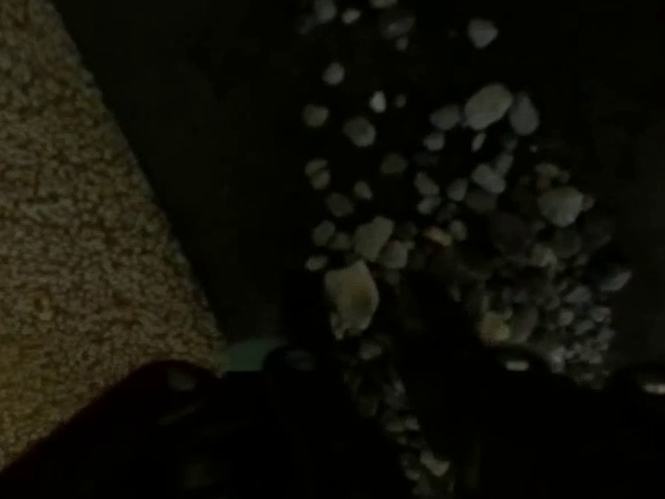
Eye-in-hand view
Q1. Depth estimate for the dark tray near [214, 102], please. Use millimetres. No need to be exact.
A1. 161

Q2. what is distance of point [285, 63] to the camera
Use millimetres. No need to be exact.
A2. 159

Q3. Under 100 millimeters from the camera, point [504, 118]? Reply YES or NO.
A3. NO

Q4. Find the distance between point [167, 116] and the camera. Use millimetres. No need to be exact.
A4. 163

